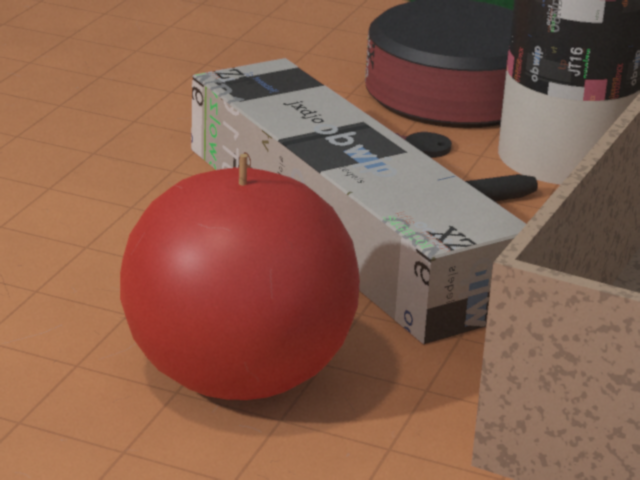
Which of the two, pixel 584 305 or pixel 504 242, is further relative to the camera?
pixel 504 242

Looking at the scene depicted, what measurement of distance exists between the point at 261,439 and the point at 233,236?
0.070 m

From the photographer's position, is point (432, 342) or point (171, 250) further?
point (432, 342)

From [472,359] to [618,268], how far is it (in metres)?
0.084

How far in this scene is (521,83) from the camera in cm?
71.5

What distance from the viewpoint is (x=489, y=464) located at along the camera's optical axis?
533 mm

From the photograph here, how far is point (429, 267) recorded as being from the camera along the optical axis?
0.585 m

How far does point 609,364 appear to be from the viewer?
49.7 centimetres

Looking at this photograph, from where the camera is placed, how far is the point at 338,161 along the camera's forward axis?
0.647 meters

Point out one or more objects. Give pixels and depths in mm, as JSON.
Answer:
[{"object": "box", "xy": [370, 185], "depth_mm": 630}]

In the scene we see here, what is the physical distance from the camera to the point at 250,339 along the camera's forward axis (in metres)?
0.524

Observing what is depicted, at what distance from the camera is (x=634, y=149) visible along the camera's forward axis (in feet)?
2.020

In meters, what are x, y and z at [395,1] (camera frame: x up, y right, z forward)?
(0.131, 0.041, 0.916)

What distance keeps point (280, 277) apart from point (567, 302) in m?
0.090

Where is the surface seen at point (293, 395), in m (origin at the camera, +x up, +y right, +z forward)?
(-0.053, -0.009, 0.568)

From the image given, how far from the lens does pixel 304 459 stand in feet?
1.756

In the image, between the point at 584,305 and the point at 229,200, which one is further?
the point at 229,200

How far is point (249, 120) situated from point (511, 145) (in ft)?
0.406
